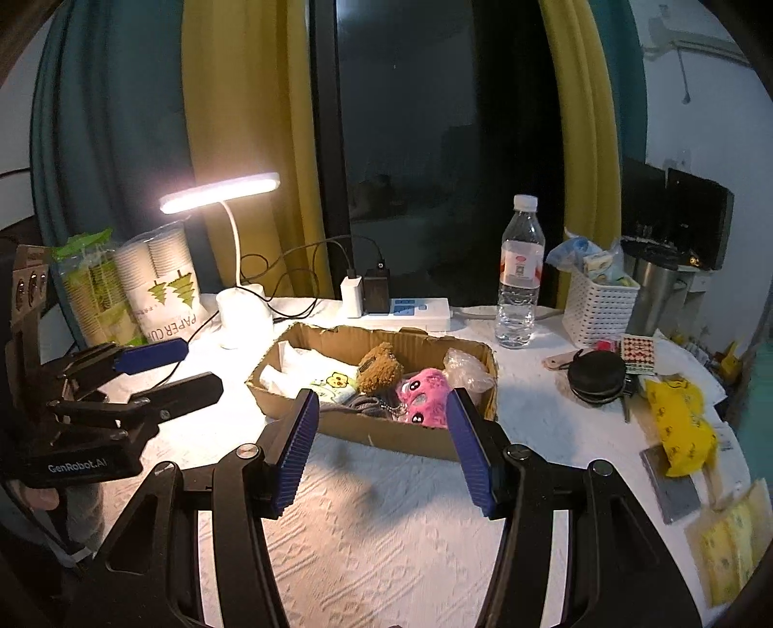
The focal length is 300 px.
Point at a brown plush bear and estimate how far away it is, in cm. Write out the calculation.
Location: (379, 371)
Edge pixels: (357, 380), (397, 360)
Apparent span = √((397 - 357)² + (380 - 360)²) = 45 px
Real span ≈ 5.0 cm
Depth = focal length × real span / apparent span = 300 × 5.0 / 45 = 33.3 cm
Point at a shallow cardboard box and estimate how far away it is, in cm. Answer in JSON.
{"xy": [417, 349], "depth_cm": 36.0}
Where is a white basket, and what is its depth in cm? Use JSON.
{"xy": [597, 312], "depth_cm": 36.0}
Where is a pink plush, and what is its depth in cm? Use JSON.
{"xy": [425, 393], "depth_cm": 27.4}
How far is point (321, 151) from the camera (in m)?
0.720
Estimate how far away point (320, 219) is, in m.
0.648
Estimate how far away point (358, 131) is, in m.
0.715
